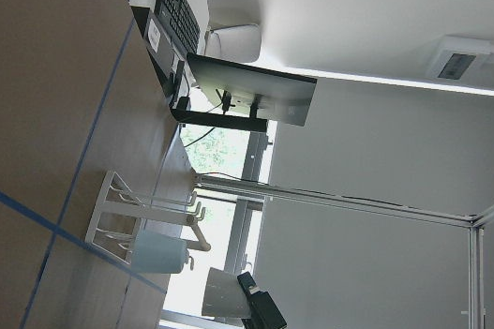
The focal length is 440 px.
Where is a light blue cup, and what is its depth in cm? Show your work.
Position in the image: (159, 253)
Edge pixels: (133, 249), (188, 259)
Apparent size = √((188 - 133)² + (259 - 249)²) = 56 px
Physical size ≈ 9.9 cm
Distance from the camera = focal length · physical size / apparent size = 440 · 9.9 / 56 = 77.8 cm
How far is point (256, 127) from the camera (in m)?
1.264
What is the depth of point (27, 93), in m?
0.515
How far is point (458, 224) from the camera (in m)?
1.359
